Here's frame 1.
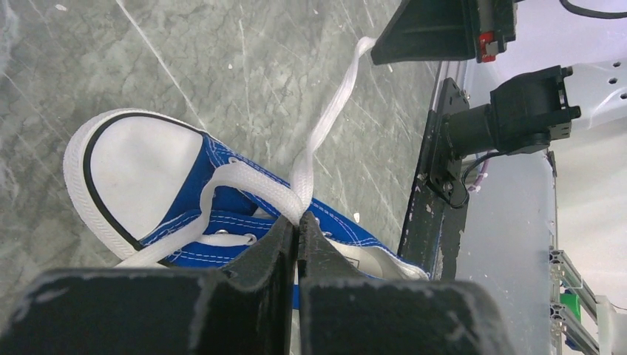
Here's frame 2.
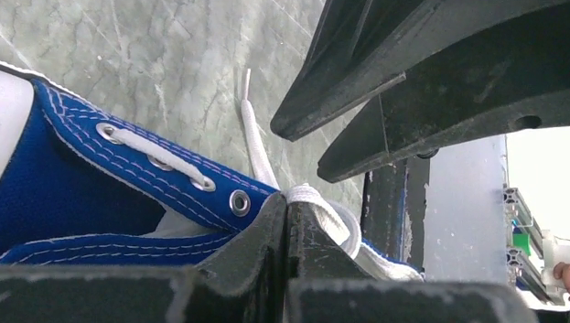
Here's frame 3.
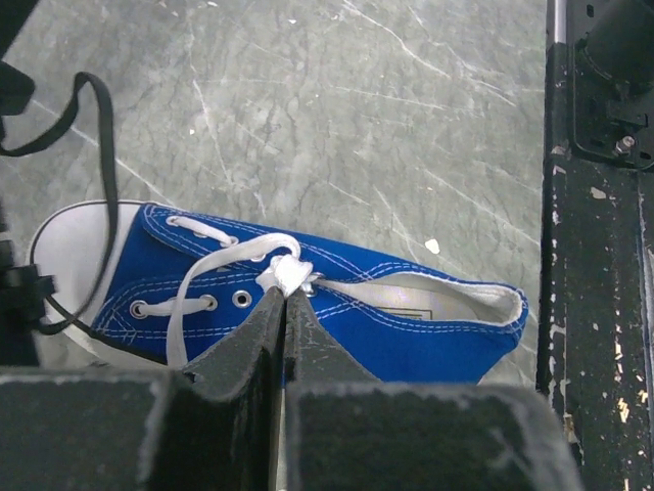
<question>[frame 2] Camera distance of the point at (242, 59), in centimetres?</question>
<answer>Roughly 24.1cm.</answer>
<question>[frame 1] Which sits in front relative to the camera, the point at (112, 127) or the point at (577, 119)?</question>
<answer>The point at (112, 127).</answer>
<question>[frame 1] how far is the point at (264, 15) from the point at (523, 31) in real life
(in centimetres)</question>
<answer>Roughly 54.6cm.</answer>
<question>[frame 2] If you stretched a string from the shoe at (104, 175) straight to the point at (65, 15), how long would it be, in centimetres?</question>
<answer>Roughly 8.5cm.</answer>
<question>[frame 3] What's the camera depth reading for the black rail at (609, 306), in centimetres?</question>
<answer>Roughly 28.9cm.</answer>
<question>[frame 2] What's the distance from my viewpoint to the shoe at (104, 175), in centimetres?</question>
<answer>Roughly 12.2cm.</answer>
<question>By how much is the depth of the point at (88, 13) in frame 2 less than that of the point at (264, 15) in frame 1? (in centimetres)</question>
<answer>11.6cm.</answer>
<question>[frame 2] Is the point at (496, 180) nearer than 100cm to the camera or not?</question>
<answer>Yes.</answer>
